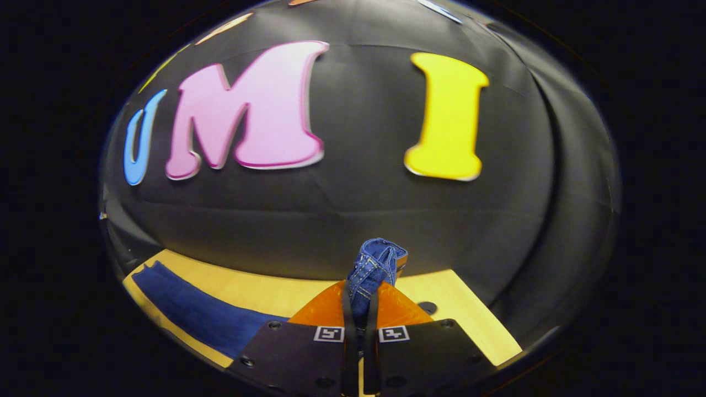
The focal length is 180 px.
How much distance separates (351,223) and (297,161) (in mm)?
192

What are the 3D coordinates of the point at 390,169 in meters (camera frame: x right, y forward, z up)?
(0.074, 0.349, 0.078)

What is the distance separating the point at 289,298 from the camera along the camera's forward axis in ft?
1.426

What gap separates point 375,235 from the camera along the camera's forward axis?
1.373ft

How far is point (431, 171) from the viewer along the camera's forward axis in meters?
0.351

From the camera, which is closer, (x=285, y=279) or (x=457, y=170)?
(x=457, y=170)

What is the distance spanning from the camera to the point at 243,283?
45.3 cm

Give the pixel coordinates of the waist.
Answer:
(378,264)

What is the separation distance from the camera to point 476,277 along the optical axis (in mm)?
480

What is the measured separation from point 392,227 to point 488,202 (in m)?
0.292

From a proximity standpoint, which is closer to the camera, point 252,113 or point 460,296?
point 252,113

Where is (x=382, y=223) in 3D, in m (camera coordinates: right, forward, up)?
(0.066, 0.404, -0.053)

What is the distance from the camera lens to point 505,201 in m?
0.383

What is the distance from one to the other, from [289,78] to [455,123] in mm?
364

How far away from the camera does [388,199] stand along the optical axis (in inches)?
14.95

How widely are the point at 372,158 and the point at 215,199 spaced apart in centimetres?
39.7

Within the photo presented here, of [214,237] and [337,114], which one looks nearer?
[337,114]

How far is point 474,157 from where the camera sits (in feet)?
1.095
